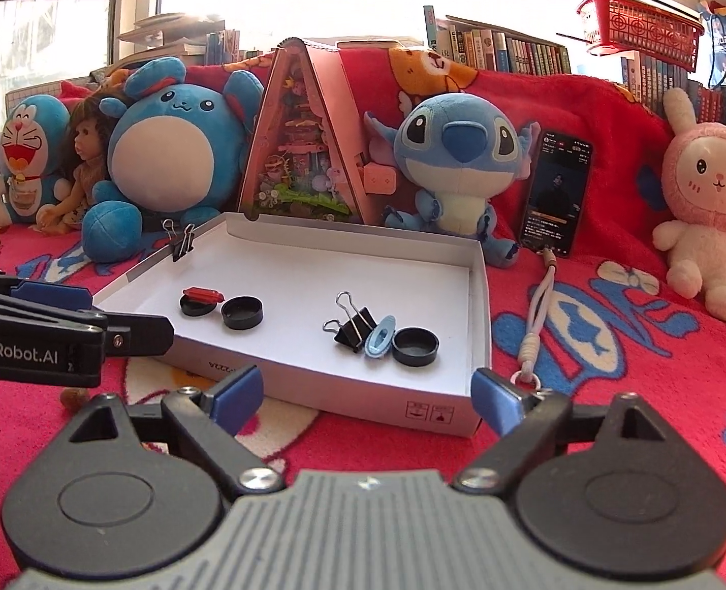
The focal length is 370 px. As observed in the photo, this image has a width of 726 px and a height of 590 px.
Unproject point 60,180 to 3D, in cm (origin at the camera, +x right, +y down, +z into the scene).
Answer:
(-53.7, -19.4, 48.7)

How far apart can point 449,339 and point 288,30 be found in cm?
71.3

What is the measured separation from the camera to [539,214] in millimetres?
462

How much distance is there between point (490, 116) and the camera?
36.2 centimetres

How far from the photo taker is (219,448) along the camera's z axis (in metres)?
0.065

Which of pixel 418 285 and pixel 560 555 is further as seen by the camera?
pixel 418 285

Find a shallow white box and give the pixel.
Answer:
[479,311]

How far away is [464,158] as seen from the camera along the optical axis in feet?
1.214

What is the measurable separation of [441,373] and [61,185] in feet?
2.214

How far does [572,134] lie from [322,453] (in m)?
0.487

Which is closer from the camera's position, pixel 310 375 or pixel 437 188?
pixel 310 375

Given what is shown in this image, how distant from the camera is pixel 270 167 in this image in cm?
45.6

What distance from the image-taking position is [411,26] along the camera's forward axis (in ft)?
1.628

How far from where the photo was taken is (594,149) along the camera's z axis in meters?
0.415

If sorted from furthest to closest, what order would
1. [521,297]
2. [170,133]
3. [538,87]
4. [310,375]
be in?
1. [538,87]
2. [170,133]
3. [521,297]
4. [310,375]

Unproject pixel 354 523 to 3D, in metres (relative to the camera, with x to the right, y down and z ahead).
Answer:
(-0.001, 0.033, 0.047)

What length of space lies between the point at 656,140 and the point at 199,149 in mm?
625

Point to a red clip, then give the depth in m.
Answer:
(203,293), 0.304 m

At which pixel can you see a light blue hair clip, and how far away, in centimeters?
[380, 344], 27.3 centimeters

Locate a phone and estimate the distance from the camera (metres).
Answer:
[558, 192], 0.446 metres

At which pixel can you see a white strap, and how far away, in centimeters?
[538, 316], 30.6 centimeters

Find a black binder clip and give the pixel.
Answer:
(352,324)

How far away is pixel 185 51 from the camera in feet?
1.504
